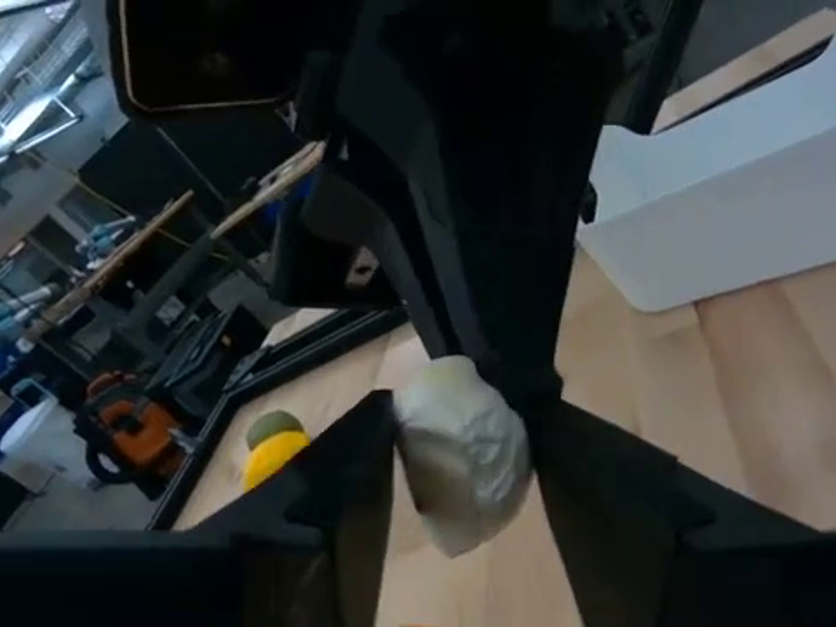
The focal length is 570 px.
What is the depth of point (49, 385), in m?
3.472
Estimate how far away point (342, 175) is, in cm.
14.0
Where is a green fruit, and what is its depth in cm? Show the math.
Position in the image: (276, 424)
Endpoints: (246, 436), (295, 418)
Apparent size = √((295 − 246)² + (436 − 418)²) = 52 px
True size ≈ 4.9 cm
Distance = focal length × true size ÷ apparent size = 570 × 4.9 ÷ 52 = 53.7 cm
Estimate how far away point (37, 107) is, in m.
4.468
